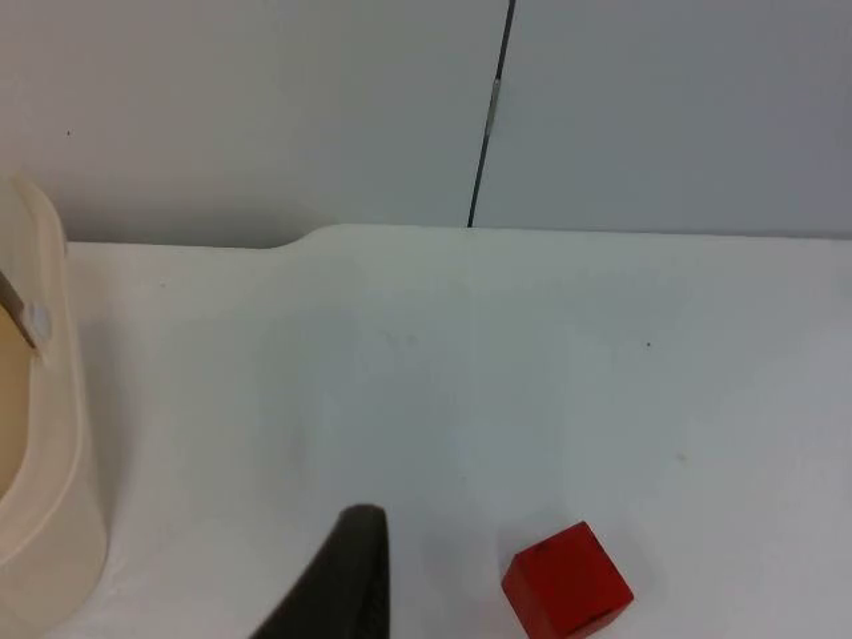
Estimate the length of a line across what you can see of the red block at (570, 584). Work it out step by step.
Physical size ≈ 6.5 cm
Edges: (517, 615), (611, 561)
Size in pixels = √((611 − 517)² + (615 − 561)²) = 108 px
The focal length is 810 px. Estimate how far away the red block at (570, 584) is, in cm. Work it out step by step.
Depth = focal length × physical size / size in pixels = 810 × 6.5 / 108 = 48.8 cm
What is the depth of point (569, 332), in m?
0.62
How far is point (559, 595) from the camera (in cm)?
44.7
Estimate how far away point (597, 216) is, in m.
0.67
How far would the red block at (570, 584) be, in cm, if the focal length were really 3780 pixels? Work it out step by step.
Depth = focal length × physical size / size in pixels = 3780 × 6.5 / 108 = 227.5 cm
